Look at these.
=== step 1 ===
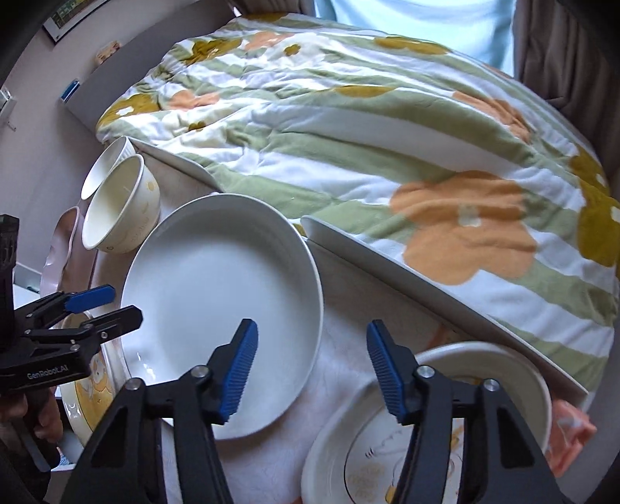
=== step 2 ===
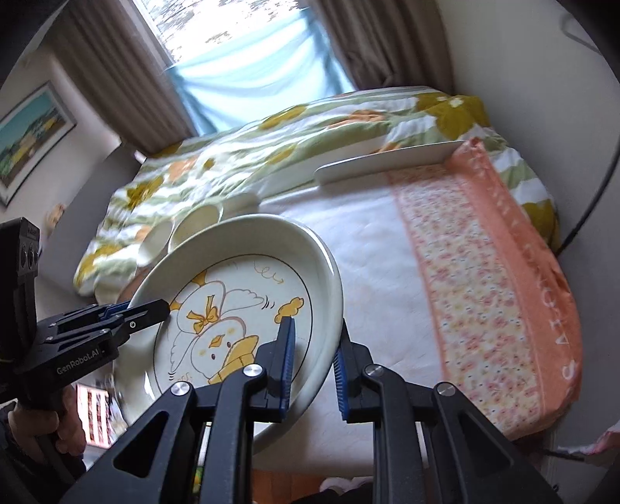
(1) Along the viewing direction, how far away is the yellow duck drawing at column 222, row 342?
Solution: about 146 mm
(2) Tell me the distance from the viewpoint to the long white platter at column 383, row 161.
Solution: about 336 mm
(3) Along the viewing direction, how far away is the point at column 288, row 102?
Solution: about 1238 mm
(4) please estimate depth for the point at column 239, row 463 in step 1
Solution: about 132 mm
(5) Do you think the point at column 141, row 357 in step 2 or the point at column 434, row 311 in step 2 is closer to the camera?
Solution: the point at column 141, row 357 in step 2
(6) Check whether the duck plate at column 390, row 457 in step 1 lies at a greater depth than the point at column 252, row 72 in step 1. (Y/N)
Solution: N
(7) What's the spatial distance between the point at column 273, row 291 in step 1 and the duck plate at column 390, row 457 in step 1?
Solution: about 149 mm
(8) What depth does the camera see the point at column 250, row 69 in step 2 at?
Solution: about 1049 mm
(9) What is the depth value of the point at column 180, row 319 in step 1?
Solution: about 179 mm
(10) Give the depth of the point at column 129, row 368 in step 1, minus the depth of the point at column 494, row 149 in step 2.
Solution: -347 mm
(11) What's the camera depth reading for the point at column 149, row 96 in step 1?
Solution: about 636 mm
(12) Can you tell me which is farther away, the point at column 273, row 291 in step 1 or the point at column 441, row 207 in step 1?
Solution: the point at column 441, row 207 in step 1
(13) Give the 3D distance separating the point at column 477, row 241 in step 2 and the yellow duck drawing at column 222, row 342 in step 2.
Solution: about 295 mm
